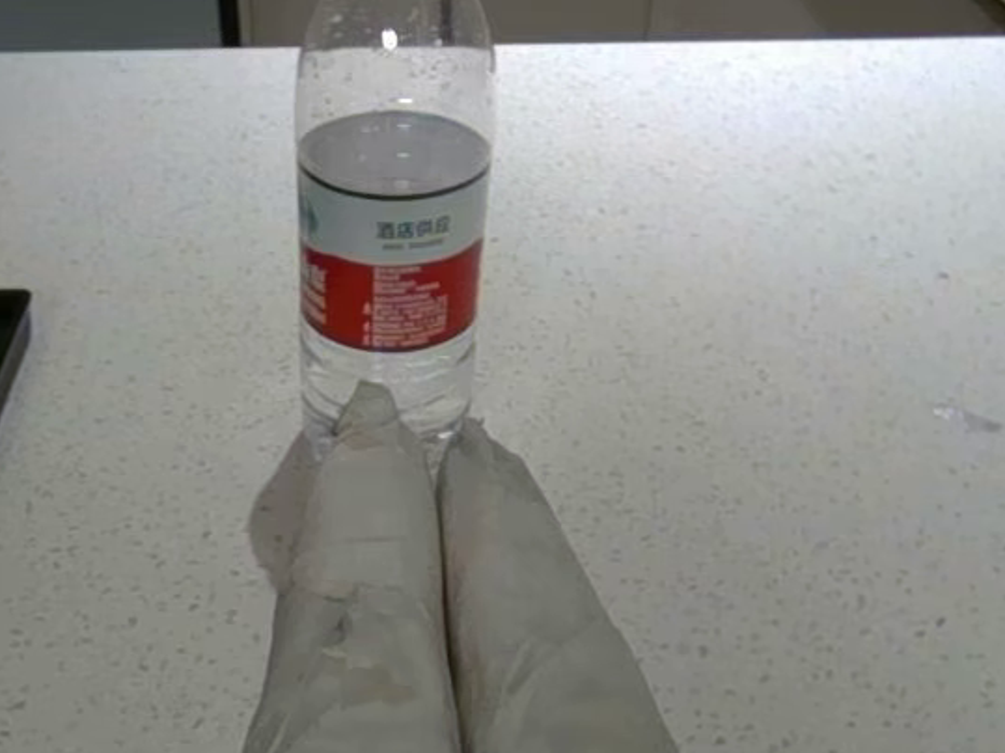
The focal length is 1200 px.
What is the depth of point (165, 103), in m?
0.68
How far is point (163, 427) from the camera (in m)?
0.47
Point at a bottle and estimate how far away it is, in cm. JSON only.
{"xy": [401, 58], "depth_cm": 34.5}
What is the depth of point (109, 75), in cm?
71.4
